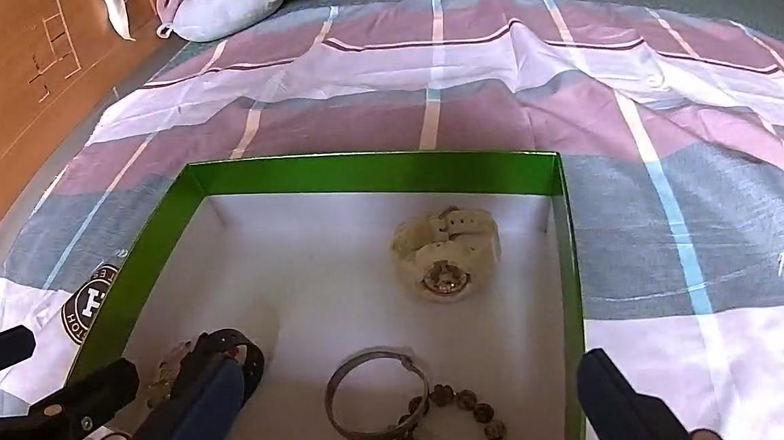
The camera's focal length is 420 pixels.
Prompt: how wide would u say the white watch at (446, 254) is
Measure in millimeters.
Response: I'd say 66 mm.

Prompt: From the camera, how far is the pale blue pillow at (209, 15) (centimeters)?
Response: I'd estimate 68.3 cm.

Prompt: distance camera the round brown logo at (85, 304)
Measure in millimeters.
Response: I'd estimate 302 mm.

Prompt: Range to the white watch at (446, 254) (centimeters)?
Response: I'd say 24.3 cm.

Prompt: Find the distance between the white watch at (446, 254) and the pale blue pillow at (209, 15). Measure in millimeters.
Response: Roughly 767 mm in a straight line.

